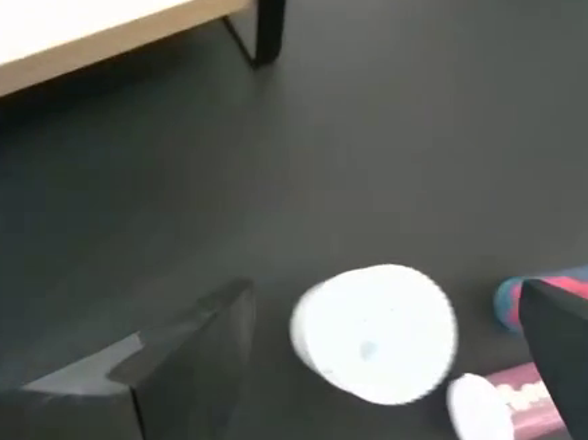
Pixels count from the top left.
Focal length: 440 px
Gripper-to-upright white-capped bottle at column 373, row 337 alignment offset, please.
left 5 mm, down 3 mm
